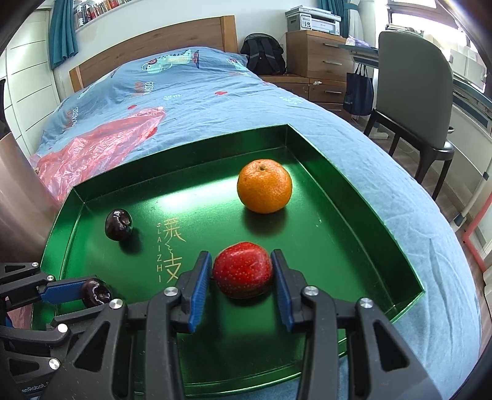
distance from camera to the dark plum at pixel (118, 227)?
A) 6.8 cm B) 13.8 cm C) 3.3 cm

B)

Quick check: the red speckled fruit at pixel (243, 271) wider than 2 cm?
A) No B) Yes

B)

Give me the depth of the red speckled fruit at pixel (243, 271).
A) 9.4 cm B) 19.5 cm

A)

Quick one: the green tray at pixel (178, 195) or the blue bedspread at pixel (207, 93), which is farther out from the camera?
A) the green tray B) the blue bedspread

B)

